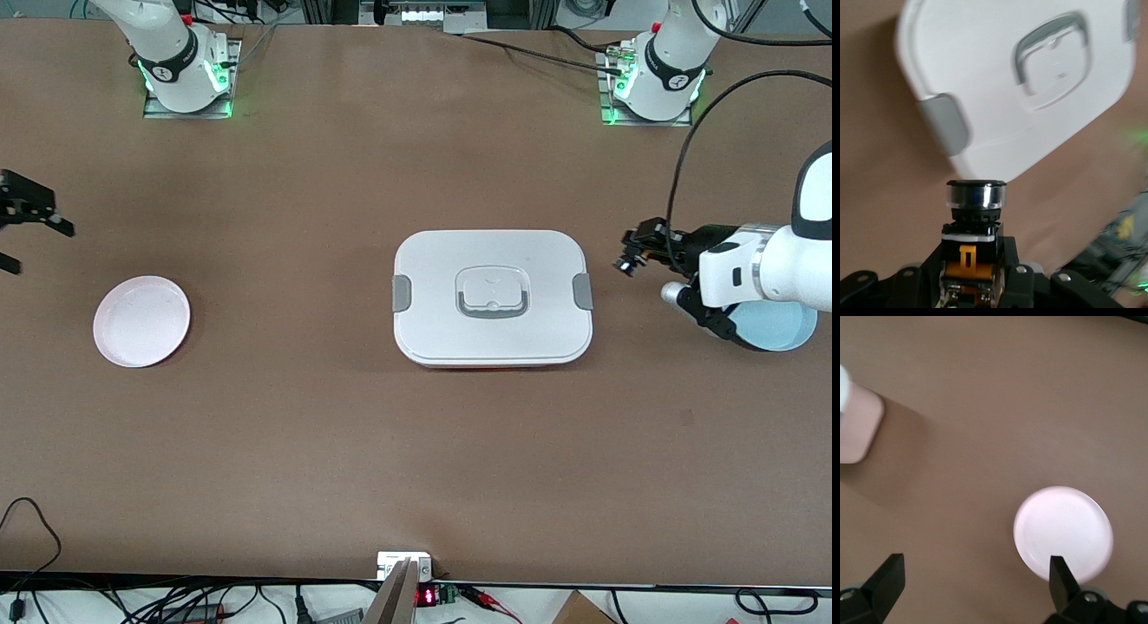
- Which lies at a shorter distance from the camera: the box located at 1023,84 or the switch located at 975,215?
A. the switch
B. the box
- A
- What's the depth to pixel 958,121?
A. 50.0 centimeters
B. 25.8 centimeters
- B
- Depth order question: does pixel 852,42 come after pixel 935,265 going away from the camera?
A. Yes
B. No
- A
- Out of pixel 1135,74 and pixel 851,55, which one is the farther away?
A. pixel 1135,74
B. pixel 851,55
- A
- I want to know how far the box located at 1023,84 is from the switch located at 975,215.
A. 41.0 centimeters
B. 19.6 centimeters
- B
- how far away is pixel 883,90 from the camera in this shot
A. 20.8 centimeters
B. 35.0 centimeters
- B
